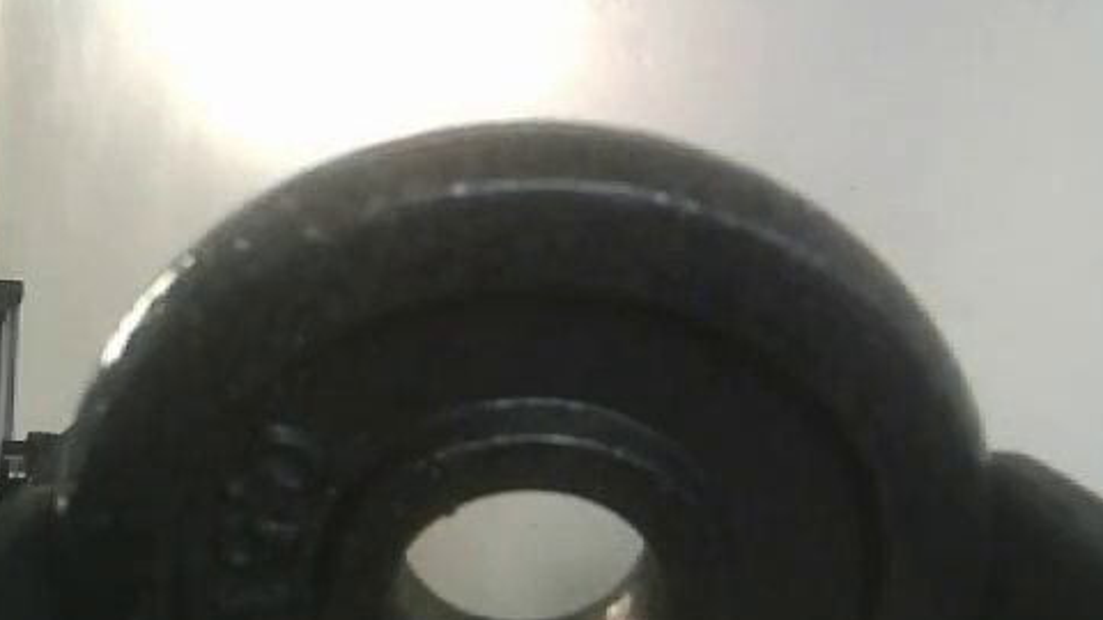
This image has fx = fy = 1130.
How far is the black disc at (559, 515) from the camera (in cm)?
9.7
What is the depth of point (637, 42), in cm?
25.7
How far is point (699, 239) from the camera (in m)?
0.091
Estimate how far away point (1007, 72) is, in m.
0.180
